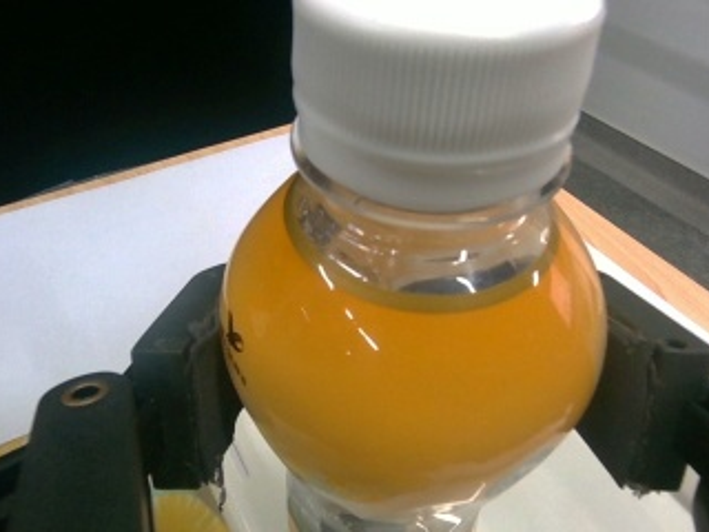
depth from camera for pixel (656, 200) Estimated at 147.2 centimeters.
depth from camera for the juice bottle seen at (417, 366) Estimated at 6.1 centimeters.
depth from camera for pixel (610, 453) Estimated at 8.0 centimeters.
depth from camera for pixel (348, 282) Estimated at 6.3 centimeters.
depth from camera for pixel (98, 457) Estimated at 5.4 centimeters.
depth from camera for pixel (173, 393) Estimated at 7.0 centimeters.
